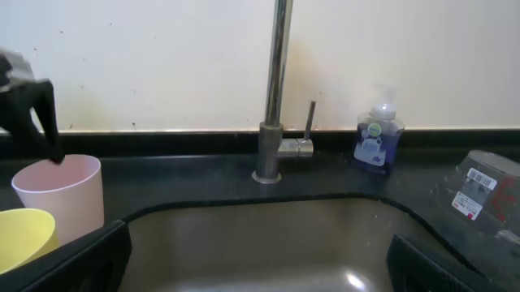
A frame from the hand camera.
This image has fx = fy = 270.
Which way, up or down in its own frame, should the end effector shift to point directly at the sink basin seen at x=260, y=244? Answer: Down
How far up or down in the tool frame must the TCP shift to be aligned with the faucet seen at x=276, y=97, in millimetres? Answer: Down by 49 millimetres
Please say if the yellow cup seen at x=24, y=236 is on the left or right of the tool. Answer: Left
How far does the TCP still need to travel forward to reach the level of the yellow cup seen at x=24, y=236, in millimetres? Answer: Roughly 81 millimetres
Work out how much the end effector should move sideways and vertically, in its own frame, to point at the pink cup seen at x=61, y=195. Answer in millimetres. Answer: Left by 189 millimetres / down by 83 millimetres
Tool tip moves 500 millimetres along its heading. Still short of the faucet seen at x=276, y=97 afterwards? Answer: No
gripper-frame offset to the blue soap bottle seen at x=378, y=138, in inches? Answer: Right by 8.1 inches / down by 5.3 inches / forward by 14.1 inches
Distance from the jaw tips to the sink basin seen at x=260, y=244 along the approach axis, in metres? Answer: Roughly 0.217 metres
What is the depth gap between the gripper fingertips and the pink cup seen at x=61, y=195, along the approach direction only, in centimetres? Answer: Roughly 12.2 centimetres
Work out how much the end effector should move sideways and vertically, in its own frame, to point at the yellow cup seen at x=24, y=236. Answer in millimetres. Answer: Left by 196 millimetres / down by 94 millimetres
